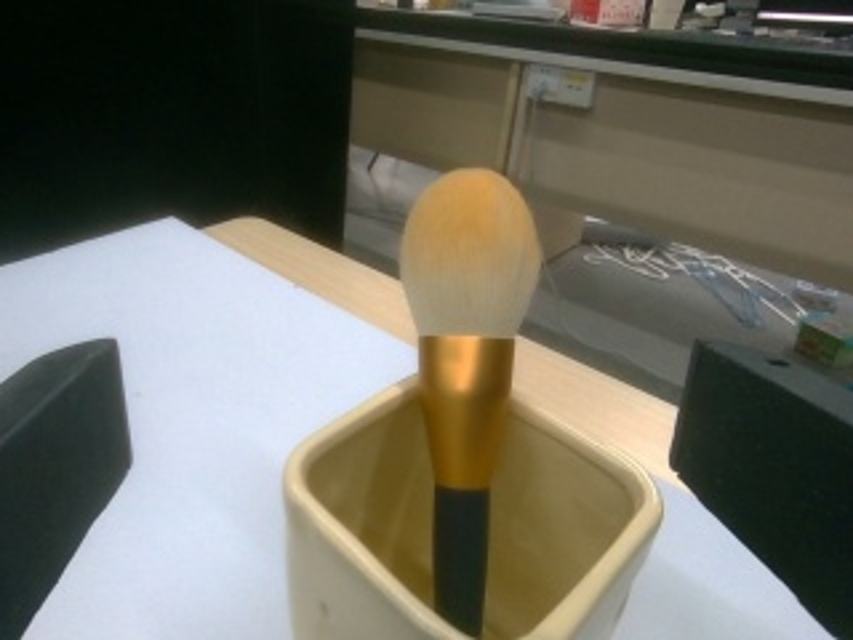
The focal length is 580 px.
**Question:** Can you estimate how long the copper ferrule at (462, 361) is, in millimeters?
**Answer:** 45 mm.

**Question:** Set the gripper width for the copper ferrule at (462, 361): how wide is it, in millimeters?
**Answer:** 24 mm.

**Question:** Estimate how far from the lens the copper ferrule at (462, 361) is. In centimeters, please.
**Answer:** 17.0 cm.

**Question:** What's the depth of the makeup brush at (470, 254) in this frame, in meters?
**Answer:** 0.166 m.

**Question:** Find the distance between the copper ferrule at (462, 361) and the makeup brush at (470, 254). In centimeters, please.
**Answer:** 3.1 cm.

